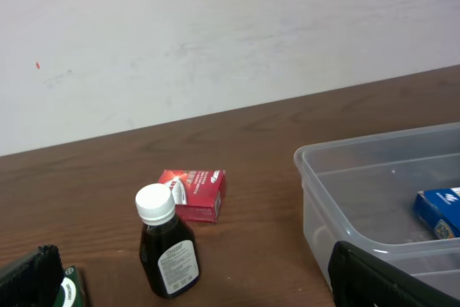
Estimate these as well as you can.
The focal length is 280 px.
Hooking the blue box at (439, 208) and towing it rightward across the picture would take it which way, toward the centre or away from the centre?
Away from the centre.
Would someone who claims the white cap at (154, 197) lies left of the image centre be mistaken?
No.
